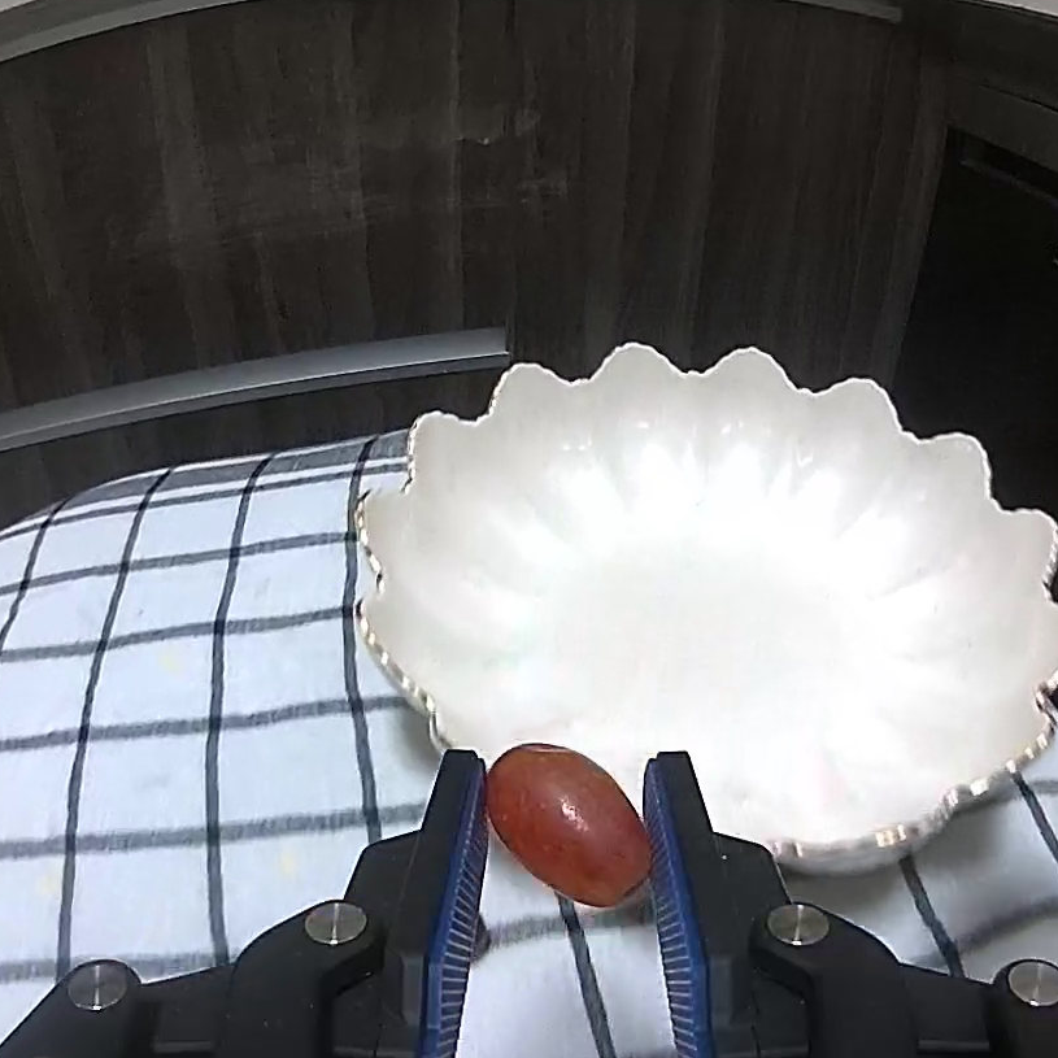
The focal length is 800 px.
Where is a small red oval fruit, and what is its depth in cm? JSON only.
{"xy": [562, 817], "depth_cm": 11.3}
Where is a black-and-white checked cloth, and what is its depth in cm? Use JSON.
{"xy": [130, 735], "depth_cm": 29.2}
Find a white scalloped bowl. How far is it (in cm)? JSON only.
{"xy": [728, 565], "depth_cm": 37.7}
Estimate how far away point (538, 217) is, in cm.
62.4
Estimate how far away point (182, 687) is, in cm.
31.4
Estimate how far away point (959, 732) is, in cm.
27.7
